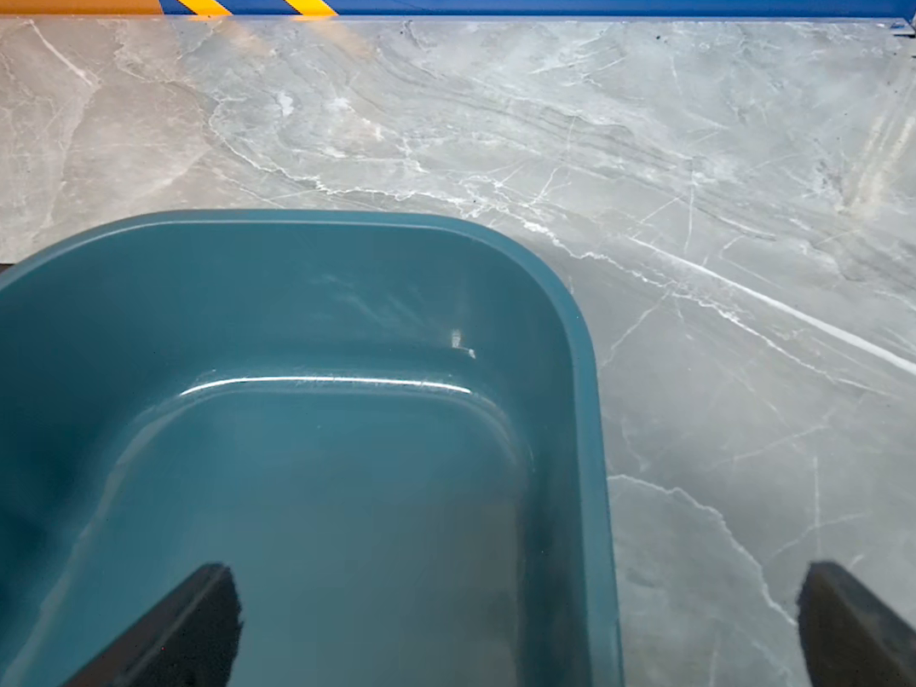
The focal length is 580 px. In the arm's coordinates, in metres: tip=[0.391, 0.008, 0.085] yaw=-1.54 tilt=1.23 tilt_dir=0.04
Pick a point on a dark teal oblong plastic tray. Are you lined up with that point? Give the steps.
Dark teal oblong plastic tray: at (299, 399)
Going straight down, the gripper lands at: (513, 685)
Gap right in the image ≈ -0.073 m
Gap up in the image ≈ 0.077 m
Image right, in the arm's axes = (cos(yaw), sin(yaw)) = (cos(-1.54), sin(-1.54)) = (0.031, -1.000)
Image up, in the arm's axes = (-sin(yaw), cos(yaw)) = (1.000, 0.031)
Move = gap right × image right + gap up × image up = -0.073 × (0.031, -1.000) + 0.077 × (1.000, 0.031) = (0.075, 0.075) m
Goal = tip + move = (0.391, 0.008) + (0.075, 0.075) = (0.466, 0.083) m
Distance to move = √(0.075² + 0.075²) = 0.106 m
Lined up (within 0.02 m)? 0.106 ≥ 0.02, so no
